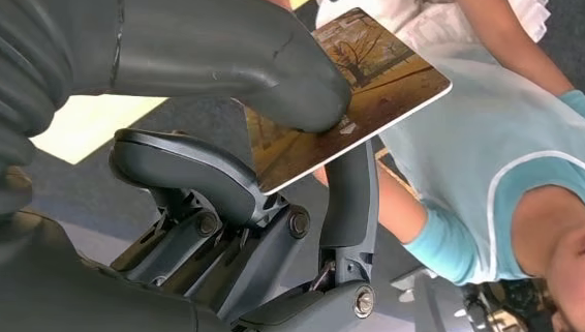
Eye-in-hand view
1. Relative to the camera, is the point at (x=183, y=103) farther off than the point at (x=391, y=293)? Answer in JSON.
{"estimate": false}
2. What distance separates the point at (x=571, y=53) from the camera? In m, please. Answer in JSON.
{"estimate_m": 2.10}
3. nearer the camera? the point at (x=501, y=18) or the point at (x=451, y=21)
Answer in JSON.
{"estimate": "point at (x=501, y=18)"}
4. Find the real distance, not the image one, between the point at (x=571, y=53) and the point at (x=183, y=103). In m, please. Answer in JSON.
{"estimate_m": 1.84}
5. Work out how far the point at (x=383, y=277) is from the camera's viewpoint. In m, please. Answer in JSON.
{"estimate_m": 3.38}
